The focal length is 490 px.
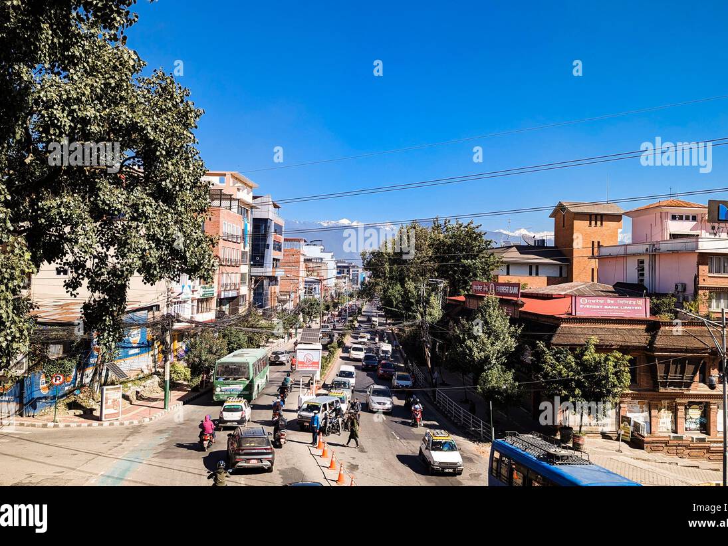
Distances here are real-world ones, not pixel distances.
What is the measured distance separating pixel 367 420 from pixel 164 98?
838 inches

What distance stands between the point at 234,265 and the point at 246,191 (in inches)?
707

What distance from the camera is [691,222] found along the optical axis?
4991cm

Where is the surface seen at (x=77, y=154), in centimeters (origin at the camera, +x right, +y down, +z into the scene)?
(-651, -269, 1139)

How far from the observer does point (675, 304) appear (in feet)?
110

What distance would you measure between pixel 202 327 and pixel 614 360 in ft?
98.7

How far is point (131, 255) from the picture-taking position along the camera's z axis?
1197 cm

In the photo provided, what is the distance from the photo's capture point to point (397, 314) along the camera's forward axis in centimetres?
5550

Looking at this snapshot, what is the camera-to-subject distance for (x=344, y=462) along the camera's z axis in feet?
66.6

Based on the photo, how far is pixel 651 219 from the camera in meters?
51.7

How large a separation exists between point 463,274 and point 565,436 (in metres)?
28.1

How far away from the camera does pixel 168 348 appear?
96.0ft

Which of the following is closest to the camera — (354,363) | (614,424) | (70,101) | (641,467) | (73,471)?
(70,101)

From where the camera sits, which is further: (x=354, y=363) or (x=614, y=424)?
(x=354, y=363)

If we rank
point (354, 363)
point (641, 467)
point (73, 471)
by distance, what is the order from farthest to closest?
point (354, 363) → point (641, 467) → point (73, 471)

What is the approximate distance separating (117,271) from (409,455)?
15.1 m

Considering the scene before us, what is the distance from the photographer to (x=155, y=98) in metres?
12.9

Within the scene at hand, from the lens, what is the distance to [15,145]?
11.3 metres

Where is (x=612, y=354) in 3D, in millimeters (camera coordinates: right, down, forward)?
(12375, 4069, 24082)

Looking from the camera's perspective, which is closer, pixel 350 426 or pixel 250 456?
pixel 250 456

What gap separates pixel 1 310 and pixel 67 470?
425 inches

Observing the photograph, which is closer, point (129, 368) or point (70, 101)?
point (70, 101)

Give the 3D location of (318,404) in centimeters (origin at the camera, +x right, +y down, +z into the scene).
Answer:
(-242, 699, 2618)
